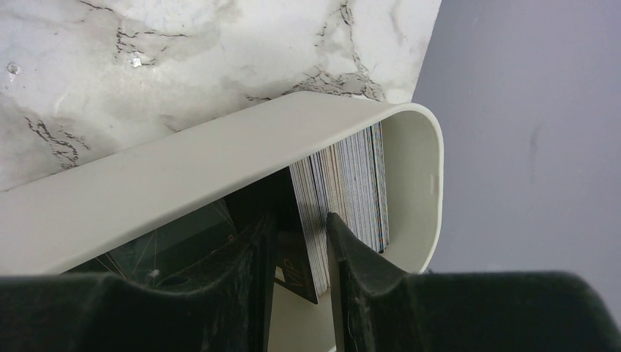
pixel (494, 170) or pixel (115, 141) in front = pixel (115, 141)
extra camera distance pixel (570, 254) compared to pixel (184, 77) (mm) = 53
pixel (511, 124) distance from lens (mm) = 232
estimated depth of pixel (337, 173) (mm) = 151
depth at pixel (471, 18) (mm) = 256
